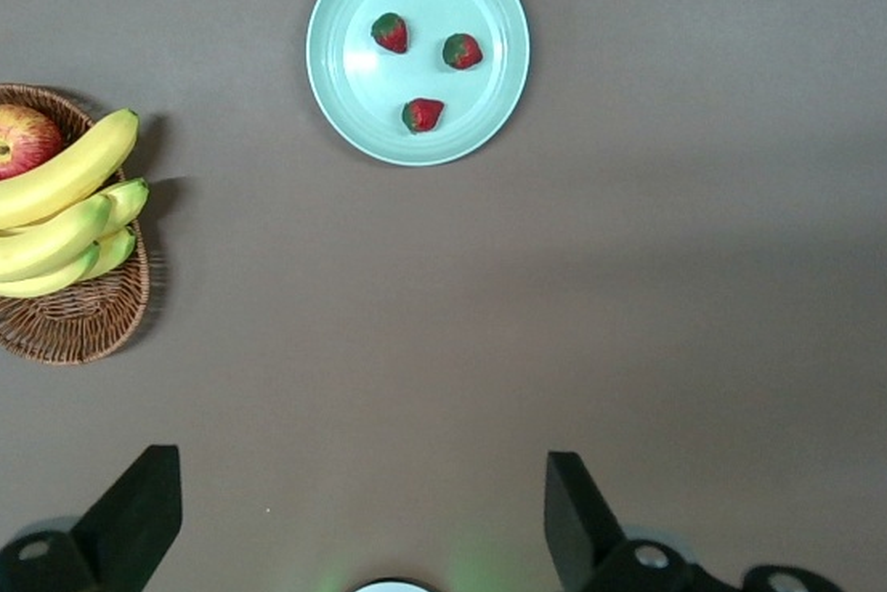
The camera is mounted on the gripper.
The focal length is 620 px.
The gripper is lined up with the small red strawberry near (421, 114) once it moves 0.03 m right and 0.15 m up.
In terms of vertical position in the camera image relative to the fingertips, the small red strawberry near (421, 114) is further up.
